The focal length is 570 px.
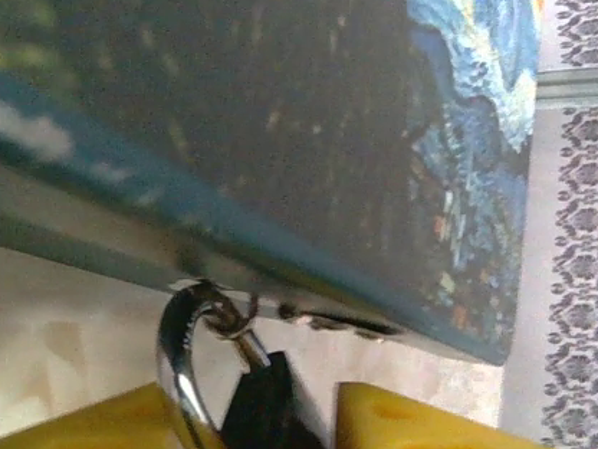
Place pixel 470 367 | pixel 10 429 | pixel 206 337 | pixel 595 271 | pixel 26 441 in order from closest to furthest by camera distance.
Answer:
1. pixel 26 441
2. pixel 10 429
3. pixel 206 337
4. pixel 470 367
5. pixel 595 271

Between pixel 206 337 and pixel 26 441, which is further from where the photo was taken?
pixel 206 337

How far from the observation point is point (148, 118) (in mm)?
43

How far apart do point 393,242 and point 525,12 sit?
91 mm

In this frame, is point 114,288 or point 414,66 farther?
point 114,288

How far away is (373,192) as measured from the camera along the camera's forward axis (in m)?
0.072

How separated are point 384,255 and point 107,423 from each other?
43 mm

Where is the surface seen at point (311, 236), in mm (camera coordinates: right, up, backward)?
(1, -1, -61)

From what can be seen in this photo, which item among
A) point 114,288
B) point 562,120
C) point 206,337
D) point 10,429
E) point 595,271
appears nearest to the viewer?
point 10,429

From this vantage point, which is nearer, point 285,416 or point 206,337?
point 285,416

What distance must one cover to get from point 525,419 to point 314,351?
0.556 meters

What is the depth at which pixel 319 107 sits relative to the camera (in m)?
0.062

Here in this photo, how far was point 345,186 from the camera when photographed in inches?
2.61

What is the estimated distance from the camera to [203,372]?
15.8 cm

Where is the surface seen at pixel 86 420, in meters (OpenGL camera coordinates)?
(-0.028, -0.026, -0.075)

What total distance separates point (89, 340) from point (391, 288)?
74 mm

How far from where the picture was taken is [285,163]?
5.7 centimetres

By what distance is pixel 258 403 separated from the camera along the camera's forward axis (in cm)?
9.0

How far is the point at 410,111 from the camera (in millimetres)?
81

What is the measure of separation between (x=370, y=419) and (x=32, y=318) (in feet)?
0.226

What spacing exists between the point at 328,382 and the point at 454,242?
5.84 inches

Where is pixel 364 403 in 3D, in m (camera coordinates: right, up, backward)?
(0.009, -0.025, -0.082)

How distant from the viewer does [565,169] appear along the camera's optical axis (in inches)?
29.41
